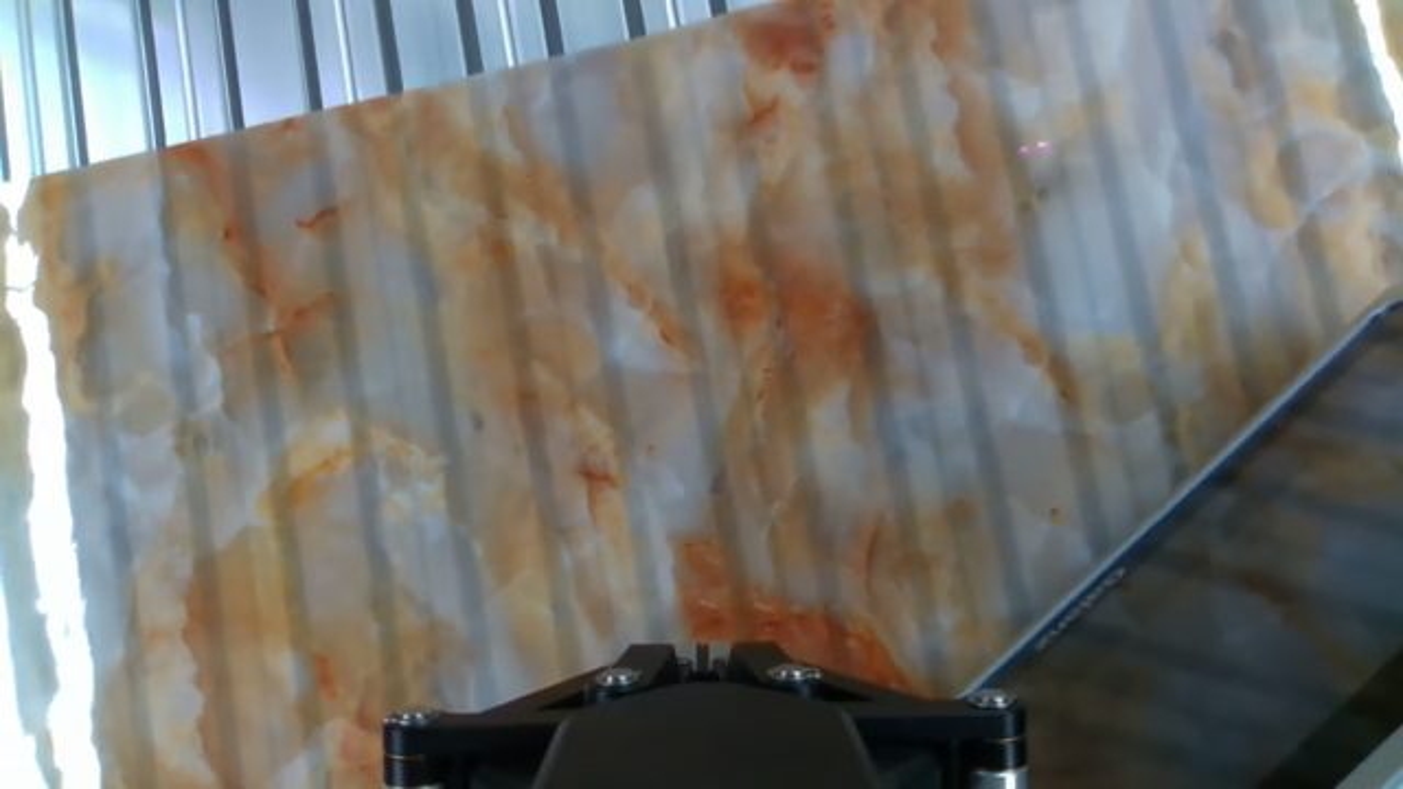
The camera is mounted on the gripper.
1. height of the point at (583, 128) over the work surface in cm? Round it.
0
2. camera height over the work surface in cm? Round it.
45
